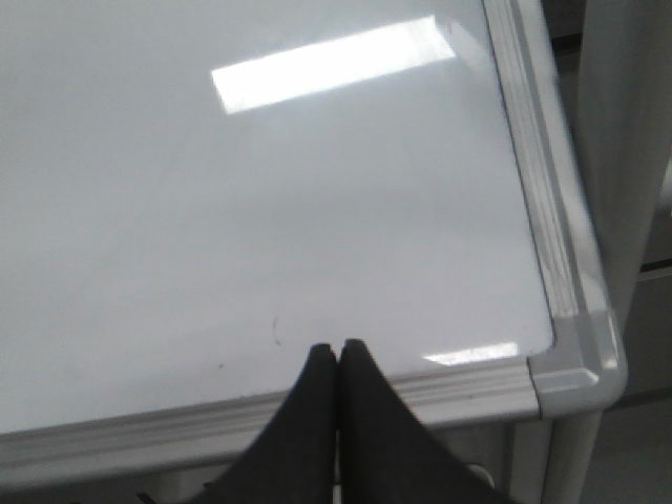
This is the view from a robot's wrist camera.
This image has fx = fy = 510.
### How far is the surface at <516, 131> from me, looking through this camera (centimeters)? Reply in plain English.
19.1 cm from the camera.

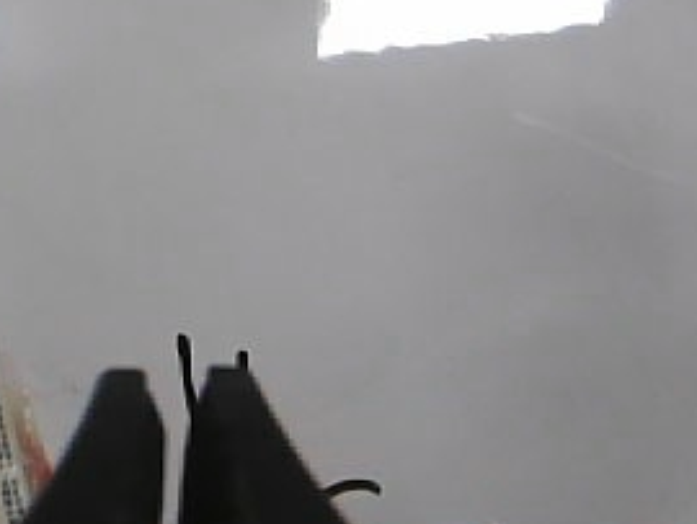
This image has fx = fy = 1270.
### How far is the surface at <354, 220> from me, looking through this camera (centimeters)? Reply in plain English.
37.1 cm from the camera.

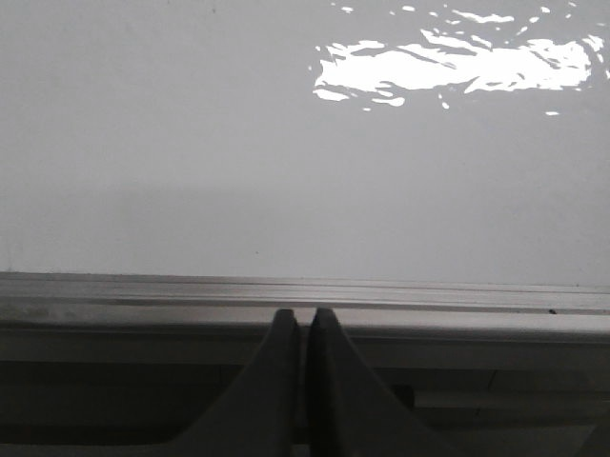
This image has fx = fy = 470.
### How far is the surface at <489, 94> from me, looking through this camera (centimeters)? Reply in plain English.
20.2 cm from the camera.

